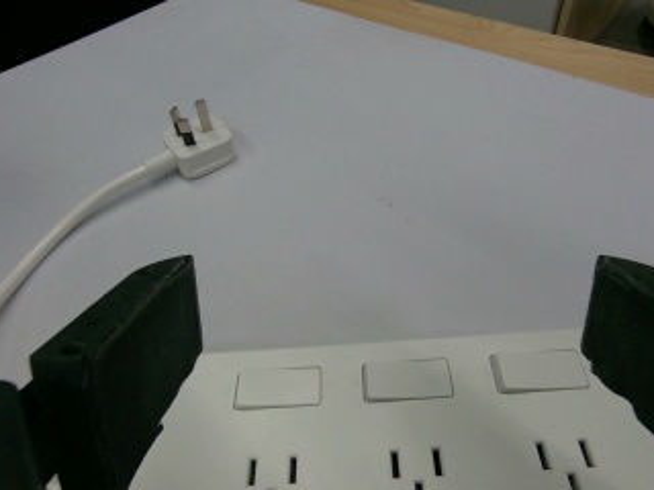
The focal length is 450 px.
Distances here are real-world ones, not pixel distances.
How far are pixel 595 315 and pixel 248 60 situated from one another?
0.345 metres

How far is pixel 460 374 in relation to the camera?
0.147m

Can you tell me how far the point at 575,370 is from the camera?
0.142 metres

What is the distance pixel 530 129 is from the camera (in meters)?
0.264

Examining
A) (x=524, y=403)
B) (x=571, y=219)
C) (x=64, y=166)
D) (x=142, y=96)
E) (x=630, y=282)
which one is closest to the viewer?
(x=630, y=282)

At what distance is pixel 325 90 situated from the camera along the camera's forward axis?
321 millimetres

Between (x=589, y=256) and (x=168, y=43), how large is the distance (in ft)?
1.255

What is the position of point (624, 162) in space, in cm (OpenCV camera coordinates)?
(16.5, -4.6, 23.6)

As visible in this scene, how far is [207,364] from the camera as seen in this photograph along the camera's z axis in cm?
16.2

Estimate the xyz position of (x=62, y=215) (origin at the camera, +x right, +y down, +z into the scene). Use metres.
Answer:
(-0.153, -0.017, 0.265)

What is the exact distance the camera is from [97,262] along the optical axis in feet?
0.776

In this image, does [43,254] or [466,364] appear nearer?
[466,364]

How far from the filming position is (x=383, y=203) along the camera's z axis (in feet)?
0.783

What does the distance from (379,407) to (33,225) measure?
229 millimetres

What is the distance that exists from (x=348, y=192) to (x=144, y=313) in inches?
7.20

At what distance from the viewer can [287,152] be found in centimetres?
27.9

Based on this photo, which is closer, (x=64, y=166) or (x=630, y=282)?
(x=630, y=282)

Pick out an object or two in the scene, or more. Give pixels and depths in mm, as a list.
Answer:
- white power strip (430, 429): 137 mm
